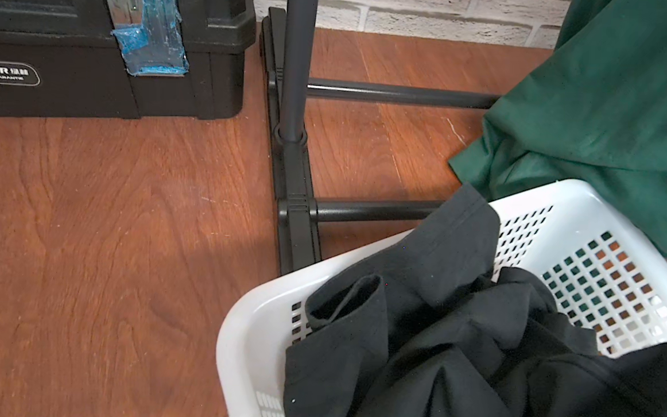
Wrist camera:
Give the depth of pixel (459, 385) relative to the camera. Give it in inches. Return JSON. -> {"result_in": 8.6}
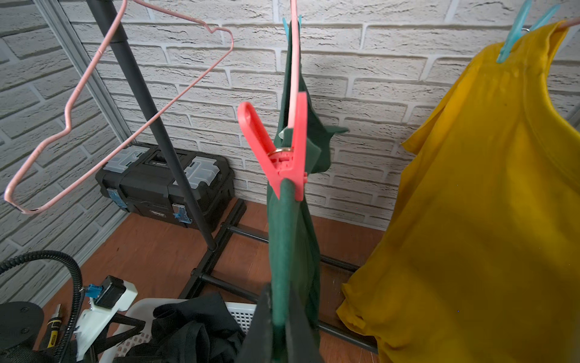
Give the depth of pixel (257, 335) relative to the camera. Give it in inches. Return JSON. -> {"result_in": 2.5}
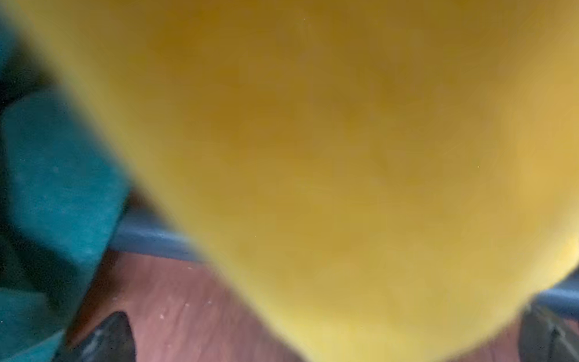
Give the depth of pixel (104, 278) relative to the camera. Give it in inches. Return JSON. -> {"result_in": 7.8}
